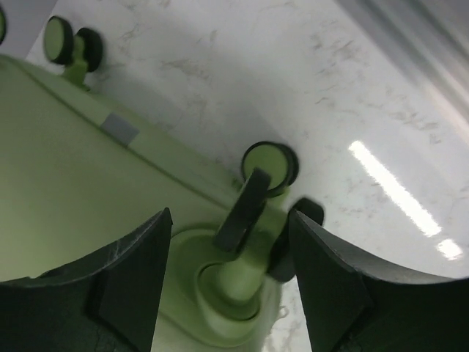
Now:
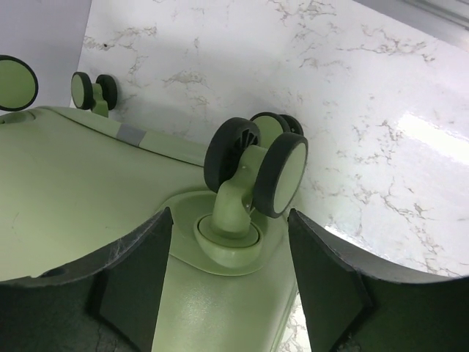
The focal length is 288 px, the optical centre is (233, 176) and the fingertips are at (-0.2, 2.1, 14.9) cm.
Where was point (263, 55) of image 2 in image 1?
[281, 77]
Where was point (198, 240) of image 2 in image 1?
[196, 294]
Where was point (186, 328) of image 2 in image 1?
out of view
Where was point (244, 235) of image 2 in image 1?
[244, 303]
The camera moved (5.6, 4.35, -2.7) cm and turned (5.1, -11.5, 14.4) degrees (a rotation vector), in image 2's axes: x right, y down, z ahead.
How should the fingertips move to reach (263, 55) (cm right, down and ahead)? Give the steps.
Same point in image 1: (281, 77)
Lens distortion: small
Without the rotation = (281, 77) rotated by (-5.1, 11.5, -14.4) degrees = (316, 85)
Disparity in x = 316 - 263 = 53 px
Pixels from centre = 316 - 233 = 83 px
Depth = (focal length × move right - pixels from centre × move ahead) / disparity = (288 × 5.6 - 83 × (-2.7)) / 53 = (1612.8 - (-224.1)) / 53 = 1836.9 / 53 = 34.7 cm
Right of the camera ≈ 3.7 cm
Down from the camera ≈ -14.7 cm
From the fingertips = (right, down, depth) - fingertips = (3.7, -14.7, 34.7) - (-0.2, 2.1, 14.9) = (3.9, -16.8, 19.8) cm
Between the fingers? no
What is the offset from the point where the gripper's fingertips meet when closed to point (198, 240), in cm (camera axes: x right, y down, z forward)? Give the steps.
Same point in image 1: (196, 294)
Lens distortion: small
Without the rotation = (196, 294) rotated by (-5.1, 11.5, -14.4) degrees = (288, 324)
Disparity in x = 288 - 198 = 90 px
Pixels from centre = 288 - 233 = 55 px
Depth = (focal length × move right - pixels from centre × move ahead) / disparity = (288 × 5.6 - 55 × (-2.7)) / 90 = (1612.8 - (-148.5)) / 90 = 1761.3 / 90 = 19.6 cm
Right of the camera = (x - centre x) × depth / focal length = (198 - 233) × 19.6 / 288 = -2.4 cm
Down from the camera = (y - centre y) × depth / focal length = (240 - 176) × 19.6 / 288 = 4.4 cm
From the fingertips = (right, down, depth) - fingertips = (-2.4, 4.4, 19.6) - (-0.2, 2.1, 14.9) = (-2.2, 2.3, 4.7) cm
Between the fingers? no
